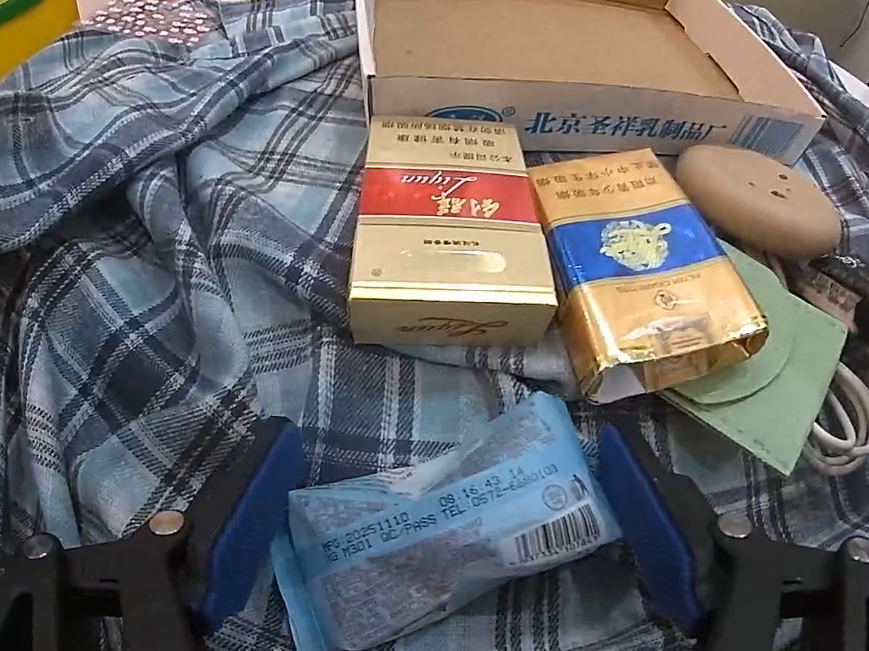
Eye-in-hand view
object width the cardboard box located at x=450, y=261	5cm
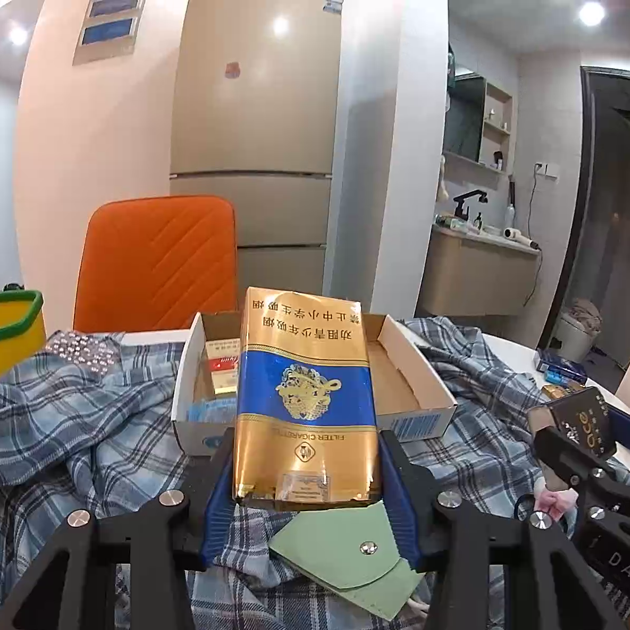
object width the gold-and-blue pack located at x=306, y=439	5cm
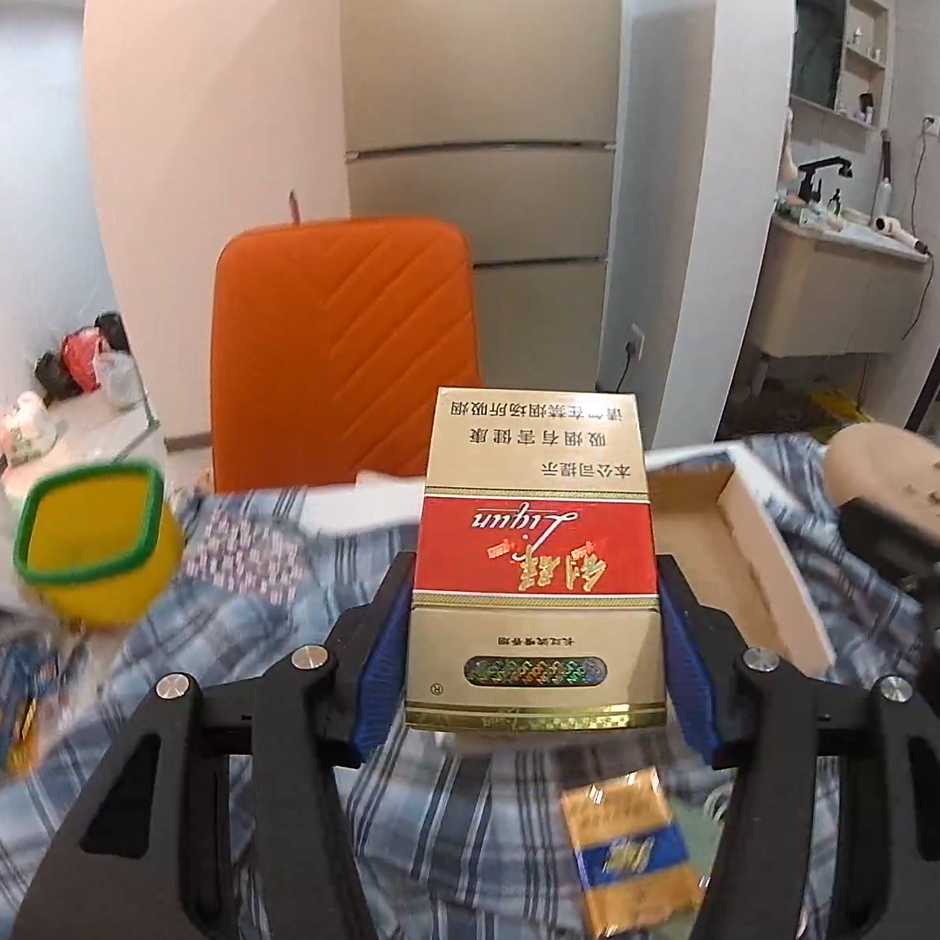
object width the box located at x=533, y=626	5cm
